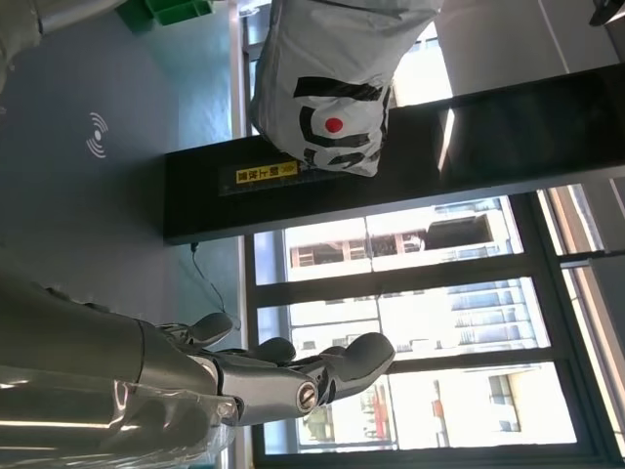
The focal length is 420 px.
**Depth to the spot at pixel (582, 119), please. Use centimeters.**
56.5 centimeters

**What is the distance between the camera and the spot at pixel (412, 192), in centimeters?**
58.4 centimeters

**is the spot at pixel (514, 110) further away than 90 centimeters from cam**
no

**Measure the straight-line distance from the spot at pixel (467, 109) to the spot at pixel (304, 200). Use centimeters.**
26.0 centimeters

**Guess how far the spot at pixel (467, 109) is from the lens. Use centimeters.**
60.6 centimeters

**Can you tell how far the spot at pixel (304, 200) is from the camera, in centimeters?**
61.3 centimeters

